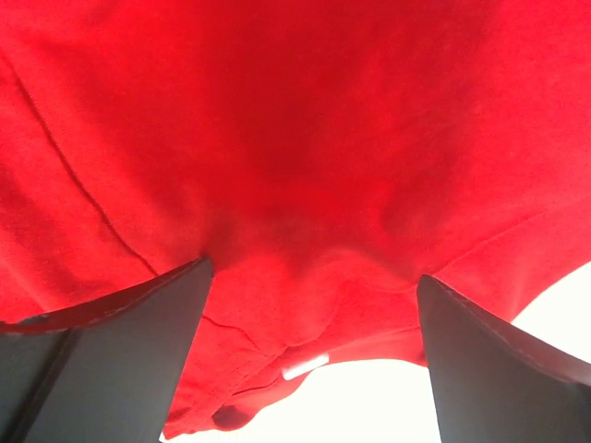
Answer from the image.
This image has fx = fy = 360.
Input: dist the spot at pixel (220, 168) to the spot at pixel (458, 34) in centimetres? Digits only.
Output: 8.4
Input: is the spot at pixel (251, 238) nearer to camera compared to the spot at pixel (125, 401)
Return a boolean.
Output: False
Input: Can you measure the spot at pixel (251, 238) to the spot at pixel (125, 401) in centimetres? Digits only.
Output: 6.7
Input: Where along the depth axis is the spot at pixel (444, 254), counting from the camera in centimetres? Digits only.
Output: 14.2
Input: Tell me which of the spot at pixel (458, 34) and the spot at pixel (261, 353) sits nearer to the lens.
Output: spot at pixel (458, 34)
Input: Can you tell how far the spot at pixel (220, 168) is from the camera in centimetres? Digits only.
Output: 12.3
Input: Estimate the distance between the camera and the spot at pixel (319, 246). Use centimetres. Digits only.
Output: 13.7
